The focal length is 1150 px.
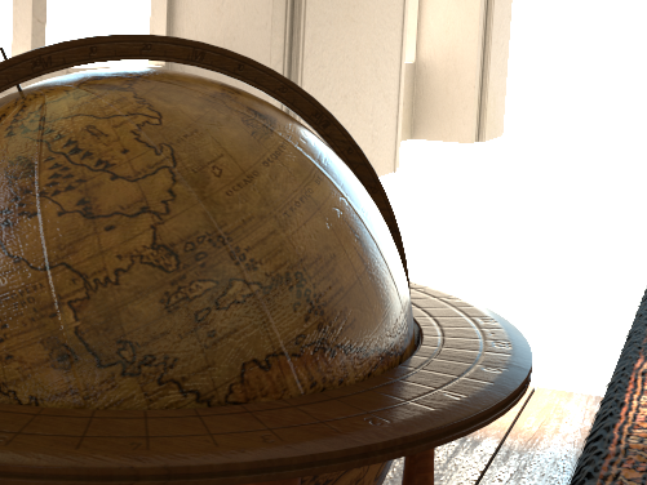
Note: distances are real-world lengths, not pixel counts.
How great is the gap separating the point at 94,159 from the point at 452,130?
611 inches

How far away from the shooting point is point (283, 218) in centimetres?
157

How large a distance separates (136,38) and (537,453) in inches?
112

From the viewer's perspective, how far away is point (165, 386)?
57.2 inches

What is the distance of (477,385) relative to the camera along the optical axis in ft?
5.27

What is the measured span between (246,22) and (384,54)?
2.91m

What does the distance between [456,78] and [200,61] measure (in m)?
15.1

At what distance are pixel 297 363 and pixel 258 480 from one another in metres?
0.25

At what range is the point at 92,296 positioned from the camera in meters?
1.45

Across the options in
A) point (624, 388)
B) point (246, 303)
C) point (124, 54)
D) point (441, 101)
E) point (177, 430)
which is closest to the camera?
point (177, 430)

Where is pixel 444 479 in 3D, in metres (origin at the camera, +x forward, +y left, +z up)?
(3.89, -0.41, -0.79)

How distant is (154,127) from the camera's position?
1588 millimetres

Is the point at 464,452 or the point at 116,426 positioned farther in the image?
the point at 464,452

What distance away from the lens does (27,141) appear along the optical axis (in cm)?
157

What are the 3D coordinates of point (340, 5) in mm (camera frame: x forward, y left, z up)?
(10391, -154, 2174)

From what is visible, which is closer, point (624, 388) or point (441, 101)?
point (624, 388)

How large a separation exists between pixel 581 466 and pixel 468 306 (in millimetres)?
2124

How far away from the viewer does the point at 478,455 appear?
4.12 m

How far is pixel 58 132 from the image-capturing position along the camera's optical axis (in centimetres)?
158

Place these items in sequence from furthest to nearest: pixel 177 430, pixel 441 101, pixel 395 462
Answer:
1. pixel 441 101
2. pixel 395 462
3. pixel 177 430

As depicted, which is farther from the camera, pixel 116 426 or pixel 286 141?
pixel 286 141

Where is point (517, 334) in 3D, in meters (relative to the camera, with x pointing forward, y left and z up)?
(1.90, -0.32, -0.15)

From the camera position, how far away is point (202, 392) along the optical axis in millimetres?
1464
